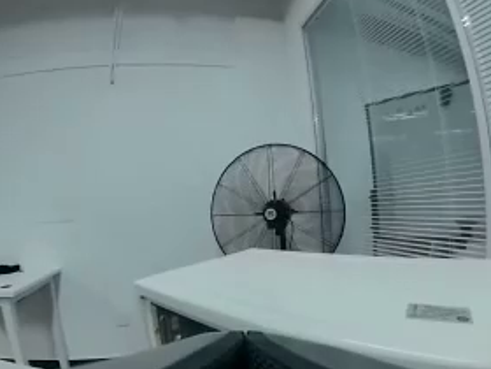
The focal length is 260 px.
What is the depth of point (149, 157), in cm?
168.8
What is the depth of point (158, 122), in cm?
170.5
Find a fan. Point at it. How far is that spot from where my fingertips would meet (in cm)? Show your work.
Where the fingertips would meet: at (233, 329), depth ~ 10.7 cm
Fan: at (277, 197), depth ~ 151.9 cm
Ahead = object depth - fingertip depth = 151.9 - 10.7 = 141.2 cm
Right of the fingertips ~ 16.6 cm
Down from the fingertips ~ -9.3 cm
Distance = sqrt(ahead**2 + right**2 + down**2) = sqrt(141.2**2 + 16.6**2 + (-9.3)**2) = 142.5 cm
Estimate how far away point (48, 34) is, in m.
1.49
